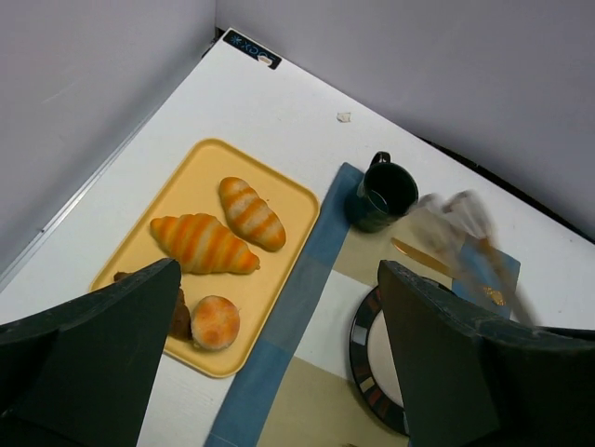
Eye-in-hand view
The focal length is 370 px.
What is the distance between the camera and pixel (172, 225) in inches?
19.3

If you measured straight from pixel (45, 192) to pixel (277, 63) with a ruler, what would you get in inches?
17.5

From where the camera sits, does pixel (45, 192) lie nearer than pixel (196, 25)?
yep

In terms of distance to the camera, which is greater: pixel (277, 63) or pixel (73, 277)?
pixel (277, 63)

